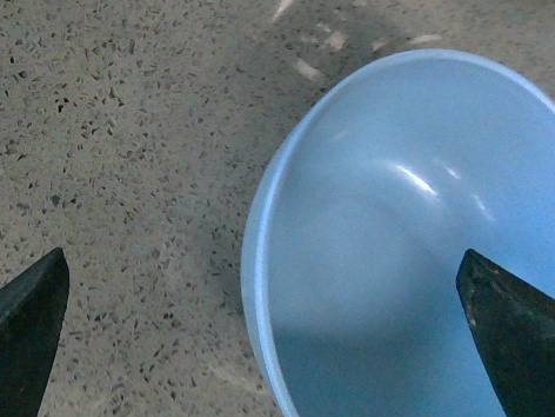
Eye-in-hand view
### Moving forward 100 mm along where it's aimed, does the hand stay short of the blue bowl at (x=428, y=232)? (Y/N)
N.

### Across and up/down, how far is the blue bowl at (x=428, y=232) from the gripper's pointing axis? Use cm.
7.4 to the right; 4.4 down

